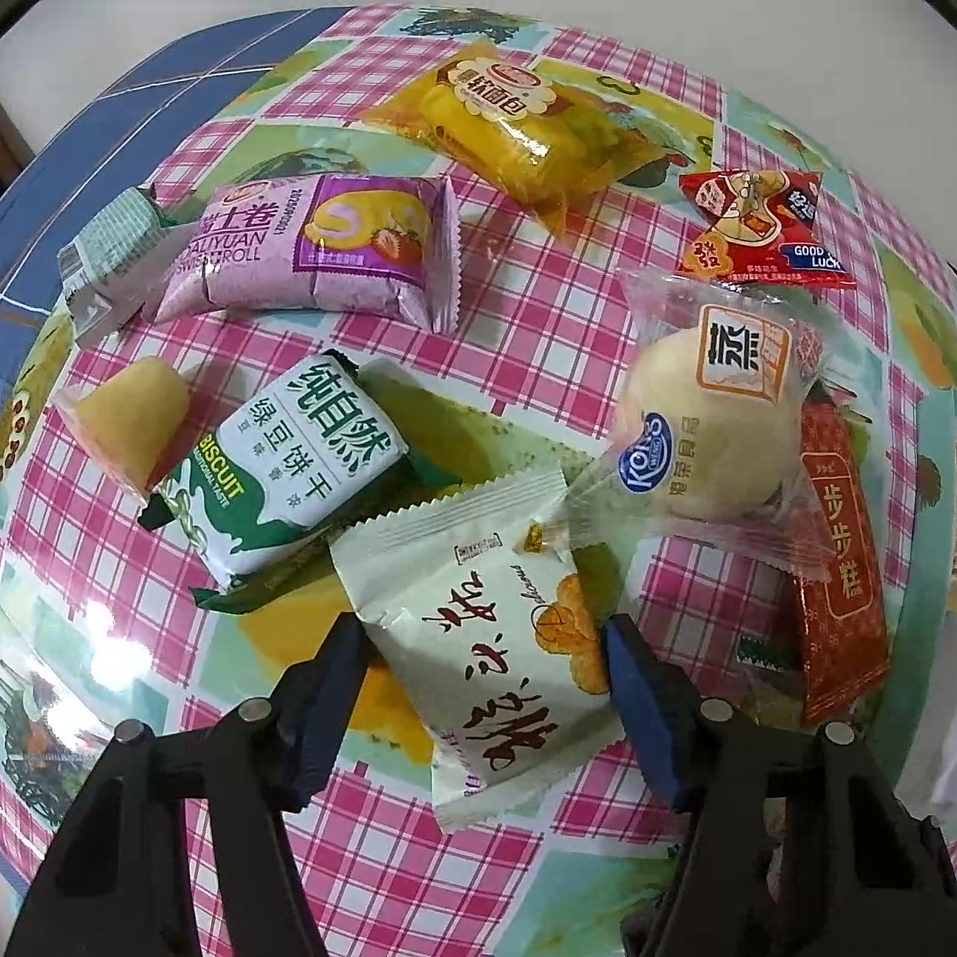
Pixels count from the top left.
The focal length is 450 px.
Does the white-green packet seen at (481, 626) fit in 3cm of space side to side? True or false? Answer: False
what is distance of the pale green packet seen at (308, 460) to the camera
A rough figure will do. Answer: Approximately 11cm.
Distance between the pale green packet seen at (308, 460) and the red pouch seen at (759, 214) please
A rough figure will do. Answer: Approximately 17cm.
